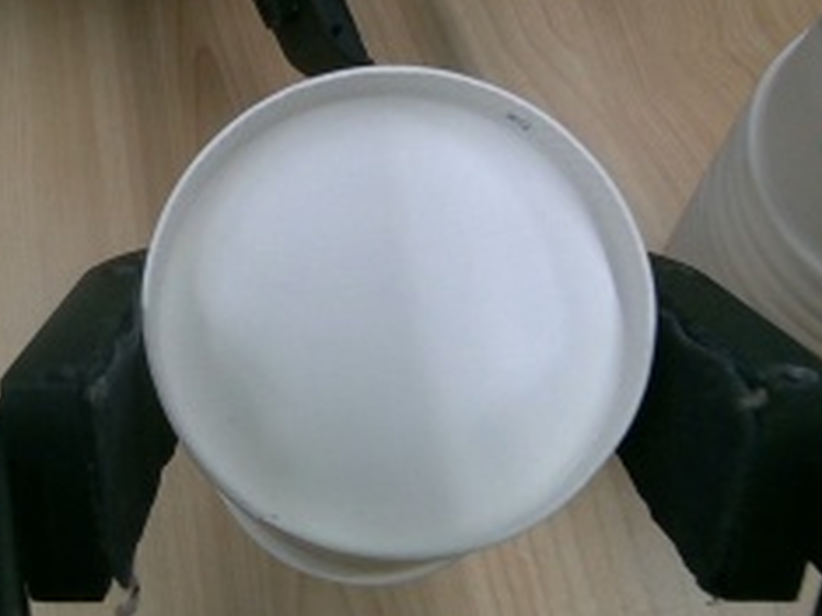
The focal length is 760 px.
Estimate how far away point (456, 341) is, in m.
0.08
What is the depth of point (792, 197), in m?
0.12
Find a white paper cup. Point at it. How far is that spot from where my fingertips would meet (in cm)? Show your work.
Where the fingertips would meet: at (383, 320), depth ≈ 11.2 cm
White paper cup: at (400, 299), depth ≈ 7.8 cm
Ahead = object depth - fingertip depth = 7.8 - 11.2 = -3.4 cm
Right of the fingertips ≈ -0.1 cm
Down from the fingertips ≈ -0.5 cm
Total distance = √(ahead² + right² + down²) = √((-3.4)² + (-0.1)² + (-0.5)²) = 3.4 cm
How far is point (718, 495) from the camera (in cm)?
7.3
